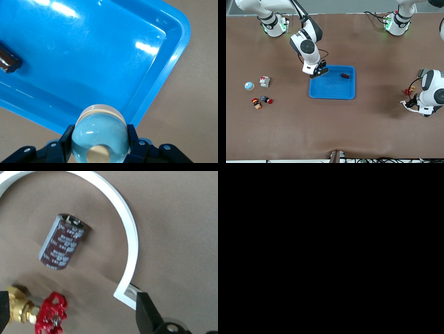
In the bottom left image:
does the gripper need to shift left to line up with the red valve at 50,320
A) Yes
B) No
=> A
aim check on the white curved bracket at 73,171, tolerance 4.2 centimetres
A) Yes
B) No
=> B
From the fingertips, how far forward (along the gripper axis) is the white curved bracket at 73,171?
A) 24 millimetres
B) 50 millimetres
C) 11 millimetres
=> A
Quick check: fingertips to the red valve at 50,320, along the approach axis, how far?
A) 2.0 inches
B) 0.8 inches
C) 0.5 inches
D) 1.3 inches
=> D
